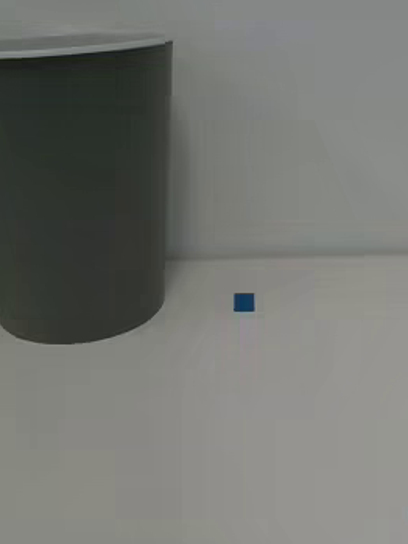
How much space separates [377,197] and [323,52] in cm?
15.5

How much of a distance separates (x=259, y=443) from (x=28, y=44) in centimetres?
40.9

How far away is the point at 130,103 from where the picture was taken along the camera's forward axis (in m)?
0.439

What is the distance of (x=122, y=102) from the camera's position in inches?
17.10

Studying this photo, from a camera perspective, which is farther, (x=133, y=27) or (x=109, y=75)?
(x=133, y=27)

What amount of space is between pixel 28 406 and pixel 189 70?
34.6 centimetres

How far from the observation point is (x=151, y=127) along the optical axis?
0.468m

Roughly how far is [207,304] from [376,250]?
0.700ft

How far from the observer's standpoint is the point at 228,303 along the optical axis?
1.870 ft

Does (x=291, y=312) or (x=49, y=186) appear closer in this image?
(x=49, y=186)

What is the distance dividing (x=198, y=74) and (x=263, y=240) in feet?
0.598

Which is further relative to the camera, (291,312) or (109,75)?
(291,312)

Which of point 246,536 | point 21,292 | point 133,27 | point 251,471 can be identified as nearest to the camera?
point 246,536

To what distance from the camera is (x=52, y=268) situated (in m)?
0.474

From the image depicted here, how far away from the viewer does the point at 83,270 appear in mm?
480

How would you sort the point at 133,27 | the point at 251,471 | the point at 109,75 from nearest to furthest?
the point at 251,471 → the point at 109,75 → the point at 133,27

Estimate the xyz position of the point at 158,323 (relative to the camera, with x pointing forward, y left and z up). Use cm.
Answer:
(53.8, 4.1, -4.6)

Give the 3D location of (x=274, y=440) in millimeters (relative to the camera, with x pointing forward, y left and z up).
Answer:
(388, -45, -108)

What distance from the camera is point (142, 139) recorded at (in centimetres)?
46.3

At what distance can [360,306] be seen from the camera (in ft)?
1.825

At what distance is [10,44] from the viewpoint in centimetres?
55.9

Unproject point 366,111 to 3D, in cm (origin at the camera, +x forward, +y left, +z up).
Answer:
(60.6, -15.6, 15.3)

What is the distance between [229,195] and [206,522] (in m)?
0.385
